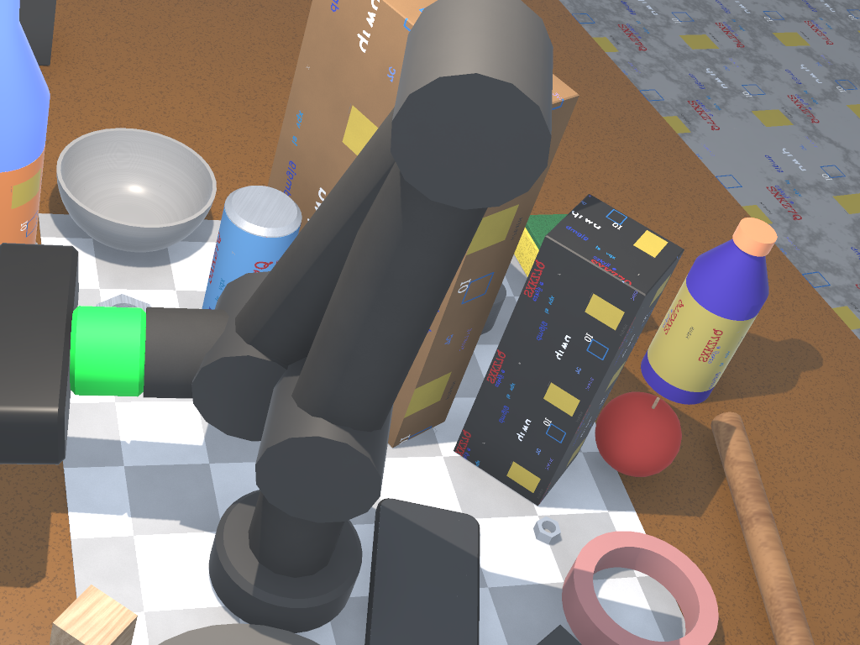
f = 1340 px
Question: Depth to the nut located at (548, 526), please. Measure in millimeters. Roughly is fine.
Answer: 944

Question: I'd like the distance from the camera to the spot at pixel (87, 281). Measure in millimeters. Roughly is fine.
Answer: 1001

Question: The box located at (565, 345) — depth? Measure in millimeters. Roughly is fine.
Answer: 875

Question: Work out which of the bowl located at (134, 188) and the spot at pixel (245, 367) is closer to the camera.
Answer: spot at pixel (245, 367)

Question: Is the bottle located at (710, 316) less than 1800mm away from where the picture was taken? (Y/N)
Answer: Y.

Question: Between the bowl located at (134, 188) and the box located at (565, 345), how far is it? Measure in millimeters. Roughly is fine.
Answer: 404

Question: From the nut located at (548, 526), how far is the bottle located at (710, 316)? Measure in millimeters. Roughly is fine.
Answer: 215

